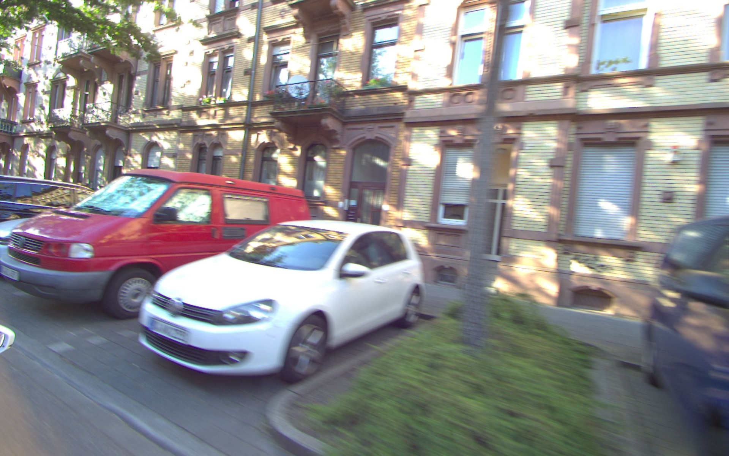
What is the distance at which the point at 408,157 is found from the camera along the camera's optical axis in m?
10.8

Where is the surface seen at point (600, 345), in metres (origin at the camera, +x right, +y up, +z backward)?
(3.48, -1.53, -5.55)

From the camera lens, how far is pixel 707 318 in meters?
2.56

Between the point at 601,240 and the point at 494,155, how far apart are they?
22.7 ft

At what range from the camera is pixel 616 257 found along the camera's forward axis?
835cm

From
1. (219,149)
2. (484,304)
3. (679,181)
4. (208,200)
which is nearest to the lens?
(484,304)

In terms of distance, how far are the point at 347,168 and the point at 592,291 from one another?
24.6 ft

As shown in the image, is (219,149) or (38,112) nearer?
(219,149)

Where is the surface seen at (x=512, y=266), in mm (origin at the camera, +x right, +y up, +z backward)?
(3581, -662, -9146)

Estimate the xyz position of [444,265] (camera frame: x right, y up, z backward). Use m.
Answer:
(2.08, -0.70, -9.98)

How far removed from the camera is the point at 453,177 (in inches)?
407

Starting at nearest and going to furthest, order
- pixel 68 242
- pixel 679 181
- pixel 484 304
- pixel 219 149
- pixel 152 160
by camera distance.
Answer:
pixel 484 304 < pixel 68 242 < pixel 679 181 < pixel 219 149 < pixel 152 160

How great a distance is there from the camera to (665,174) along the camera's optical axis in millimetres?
7997

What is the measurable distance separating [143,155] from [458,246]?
50.9ft

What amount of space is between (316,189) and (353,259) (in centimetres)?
853

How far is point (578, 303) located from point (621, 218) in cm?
208

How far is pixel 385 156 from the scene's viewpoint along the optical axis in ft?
38.1

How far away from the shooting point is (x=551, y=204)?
891 centimetres

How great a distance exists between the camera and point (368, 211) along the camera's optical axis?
13.5 m

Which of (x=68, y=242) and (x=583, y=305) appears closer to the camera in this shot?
(x=68, y=242)

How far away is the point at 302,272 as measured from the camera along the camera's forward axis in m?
3.76

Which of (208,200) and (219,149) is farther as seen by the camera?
(219,149)

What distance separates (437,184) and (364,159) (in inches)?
134
